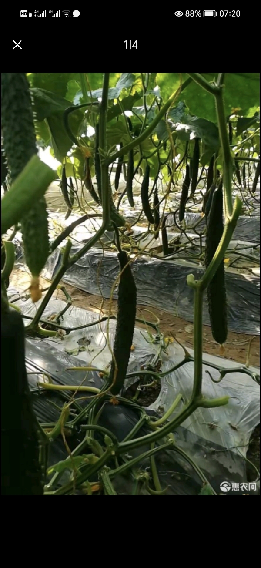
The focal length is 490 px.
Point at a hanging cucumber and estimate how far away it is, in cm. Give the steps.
Pixel: (219, 275)
Edges: (218, 342), (219, 184)
Apparent span = √((219 − 218)² + (342 − 184)²) = 158 px
True span ≈ 30.0 cm
Distance = focal length × true span / apparent span = 490 × 30.0 / 158 = 93.0 cm
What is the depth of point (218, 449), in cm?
102.9
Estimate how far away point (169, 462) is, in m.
0.986
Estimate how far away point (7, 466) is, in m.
0.526
